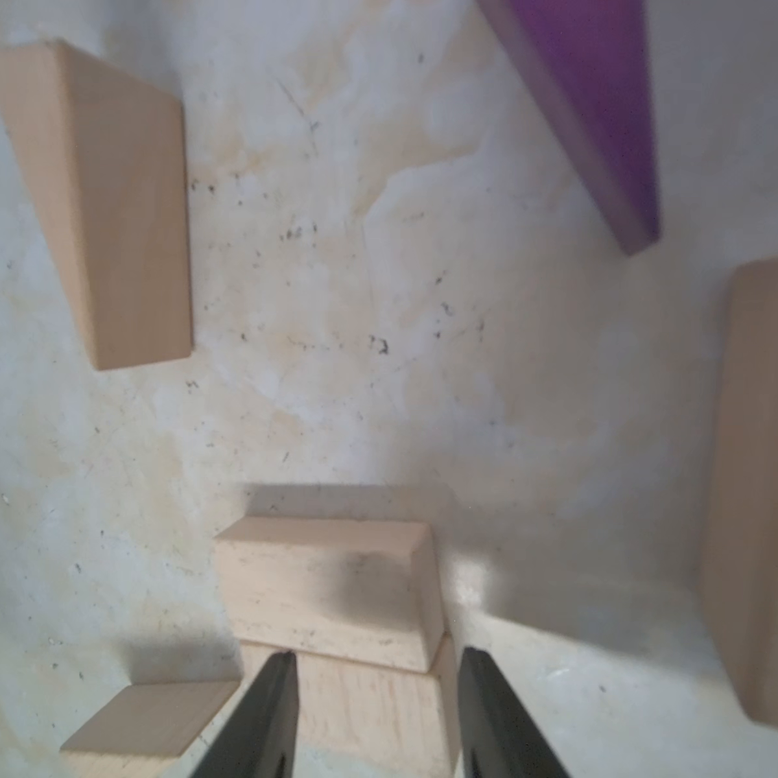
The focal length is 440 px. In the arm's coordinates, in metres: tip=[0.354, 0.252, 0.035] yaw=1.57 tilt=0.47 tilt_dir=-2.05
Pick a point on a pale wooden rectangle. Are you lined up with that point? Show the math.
Pale wooden rectangle: at (332, 587)
Where the gripper would land: (396, 629)
Offset right in the picture: about -0.017 m
Offset up in the picture: about 0.004 m
Picture right, in the arm's axes = (cos(yaw), sin(yaw)) = (cos(1.57), sin(1.57)) = (0.001, 1.000)
Picture up, in the arm's axes = (-sin(yaw), cos(yaw)) = (-1.000, 0.001)
Move = offset right * picture right + offset up * picture up = -0.017 * (0.001, 1.000) + 0.004 * (-1.000, 0.001) = (-0.004, -0.017) m
Target = tip + move = (0.354, 0.252) + (-0.004, -0.017) = (0.350, 0.235) m
Length of the move = sqrt((-0.004)^2 + (-0.017)^2) = 0.017 m
Lined up (within 0.02 m)? 0.017 < 0.02, so yes
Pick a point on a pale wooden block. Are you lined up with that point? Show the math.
Pale wooden block: at (154, 717)
Where the gripper would land: (396, 629)
Offset right in the picture: about -0.088 m
Offset up in the picture: about -0.065 m
Picture right, in the arm's axes = (cos(yaw), sin(yaw)) = (cos(1.57), sin(1.57)) = (0.001, 1.000)
Picture up, in the arm's axes = (-sin(yaw), cos(yaw)) = (-1.000, 0.001)
Move = offset right * picture right + offset up * picture up = -0.088 * (0.001, 1.000) + (-0.065) * (-1.000, 0.001) = (0.065, -0.088) m
Target = tip + move = (0.354, 0.252) + (0.065, -0.088) = (0.419, 0.164) m
Length of the move = sqrt(0.065^2 + (-0.088)^2) = 0.109 m
Lined up (within 0.02 m)? 0.109 >= 0.02, so no
